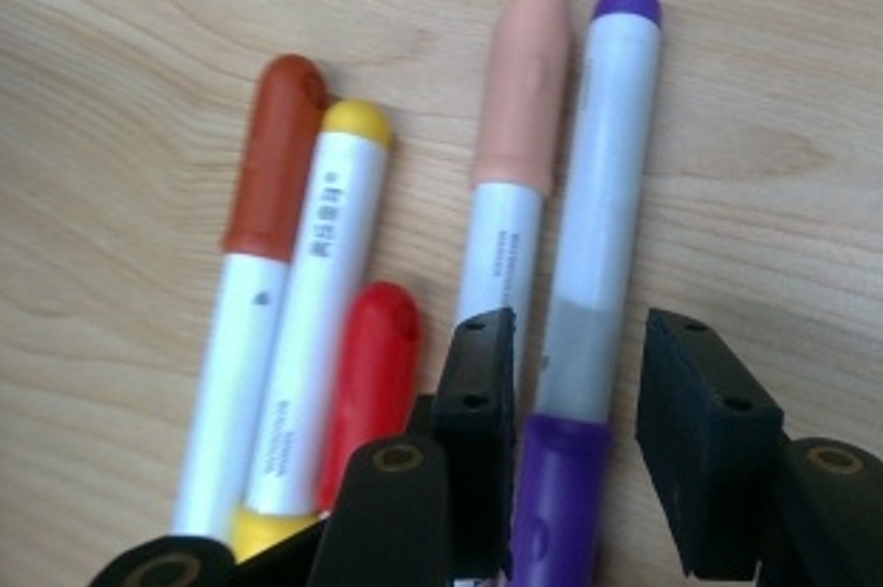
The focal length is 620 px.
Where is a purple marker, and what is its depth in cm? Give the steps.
Pixel: (593, 280)
Edge pixels: (545, 327), (618, 337)
Apparent size = sqrt((618 - 545)^2 + (337 - 327)^2) = 74 px
Real size: about 1.4 cm
Distance = focal length * real size / apparent size = 620 * 1.4 / 74 = 11.7 cm
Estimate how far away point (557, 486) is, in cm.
11.4
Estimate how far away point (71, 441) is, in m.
0.153
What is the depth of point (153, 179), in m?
0.156
